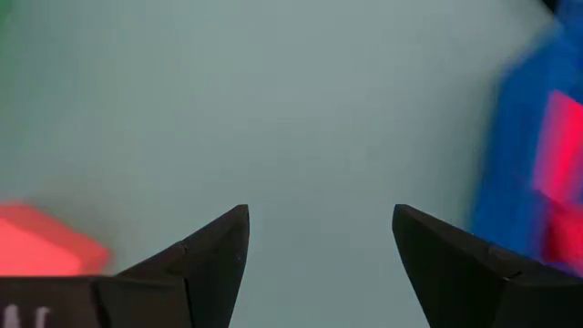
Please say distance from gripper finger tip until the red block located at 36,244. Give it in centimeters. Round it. 14 centimeters
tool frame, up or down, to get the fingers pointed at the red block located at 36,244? down
